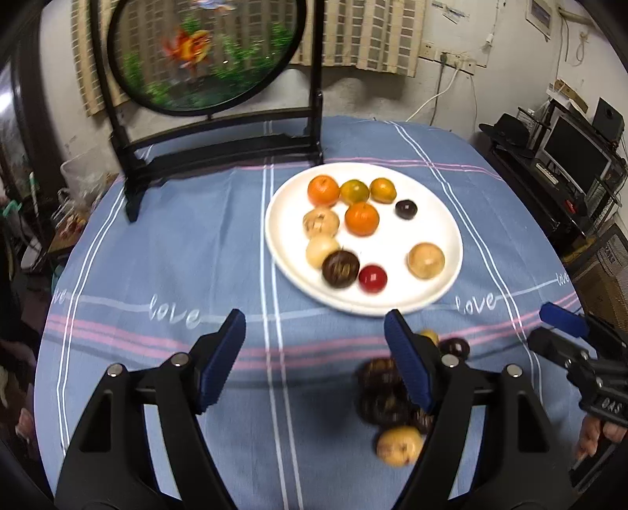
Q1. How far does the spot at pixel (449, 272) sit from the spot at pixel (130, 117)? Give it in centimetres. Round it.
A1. Approximately 131 centimetres.

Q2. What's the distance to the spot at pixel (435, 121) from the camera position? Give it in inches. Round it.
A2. Approximately 38 inches.

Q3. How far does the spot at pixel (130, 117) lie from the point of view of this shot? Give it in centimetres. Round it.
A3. Approximately 76 centimetres.

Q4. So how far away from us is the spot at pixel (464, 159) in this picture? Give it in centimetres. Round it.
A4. Approximately 44 centimetres.

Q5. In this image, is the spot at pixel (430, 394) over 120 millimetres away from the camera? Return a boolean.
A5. False

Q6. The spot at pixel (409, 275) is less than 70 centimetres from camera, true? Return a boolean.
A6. True

